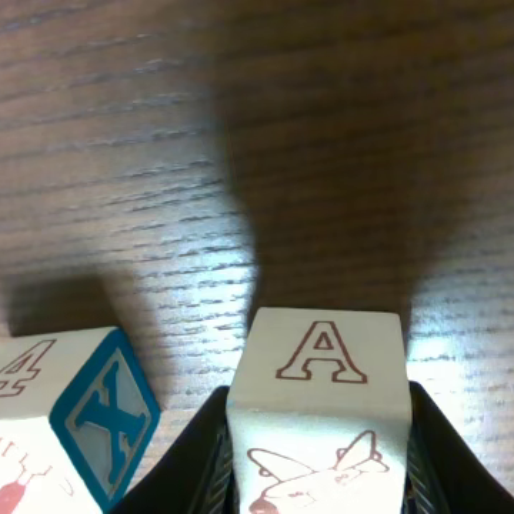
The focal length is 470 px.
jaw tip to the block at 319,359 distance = 1.9 centimetres
